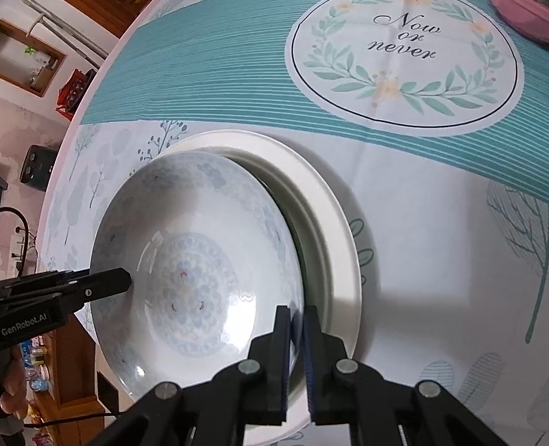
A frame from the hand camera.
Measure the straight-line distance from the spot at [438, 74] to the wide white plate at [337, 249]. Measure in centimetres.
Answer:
14.6
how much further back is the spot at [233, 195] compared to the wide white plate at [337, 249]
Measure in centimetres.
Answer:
2.1
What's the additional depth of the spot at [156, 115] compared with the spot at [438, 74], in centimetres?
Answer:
11.0
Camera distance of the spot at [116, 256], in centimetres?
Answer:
18.5
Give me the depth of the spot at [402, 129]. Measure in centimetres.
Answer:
14.7
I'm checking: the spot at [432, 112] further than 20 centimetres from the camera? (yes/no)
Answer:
no
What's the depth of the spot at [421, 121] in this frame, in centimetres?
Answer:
14.3
